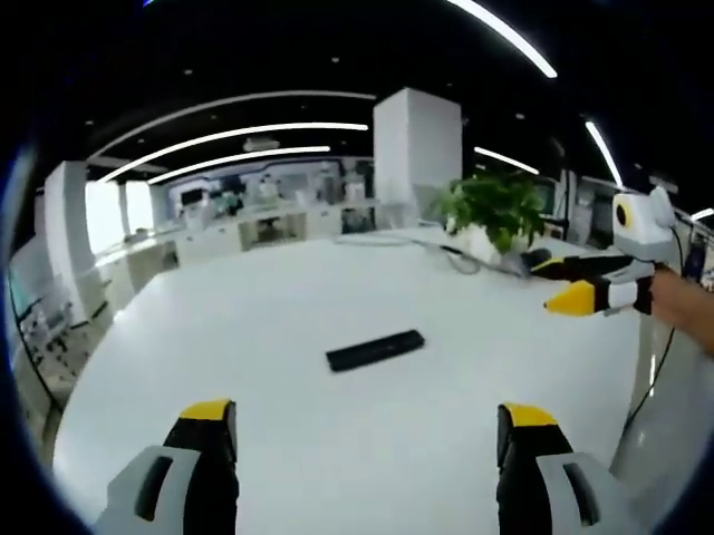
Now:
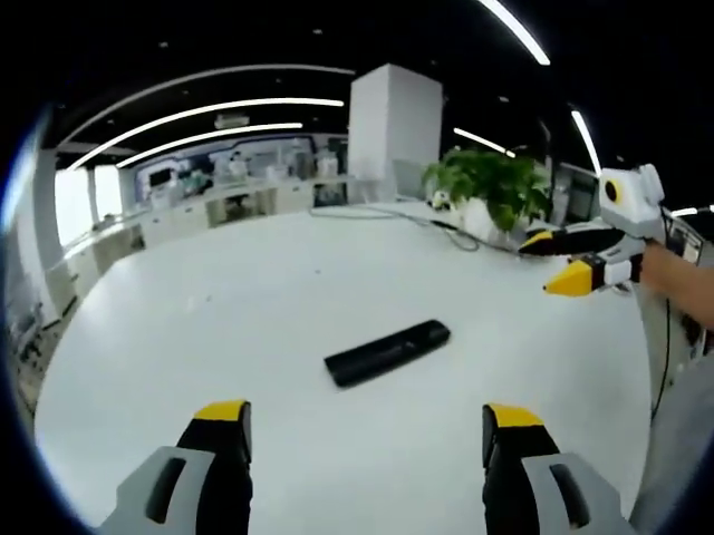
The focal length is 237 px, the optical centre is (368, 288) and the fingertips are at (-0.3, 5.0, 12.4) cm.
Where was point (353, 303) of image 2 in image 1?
[355, 315]
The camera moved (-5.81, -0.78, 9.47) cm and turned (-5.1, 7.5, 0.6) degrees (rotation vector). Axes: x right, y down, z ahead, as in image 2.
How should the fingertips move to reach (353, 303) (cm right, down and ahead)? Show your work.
Same point in image 1: (355, 315)
Lens distortion: small
With the camera's turn undone = (355, 315) rotated by (5.1, -7.5, -0.6) degrees = (324, 294)
Disparity in x = 324 - 353 = -29 px
Pixels from centre = 324 - 368 = -44 px
Depth = (focal length * move right - pixels from centre * move ahead) / disparity = (237 * (-5.81) - (-44) * 9.47) / (-29) = (-1376.97 - (-416.68)) / (-29) = -960.29 / (-29) = 33.1 cm
Right of the camera = (x - centre x) * depth / focal length = (353 - 368) * 33.1 / 237 = -2.1 cm
Down from the camera = (y - centre y) * depth / focal length = (303 - 288) * 33.1 / 237 = 2.1 cm
Offset = (right, down, depth) - fingertips = (-2.1, 2.1, 33.1) - (-0.3, 5.0, 12.4) = (-1.8, -2.9, 20.7) cm
Would the fingertips close on that exact spot? no
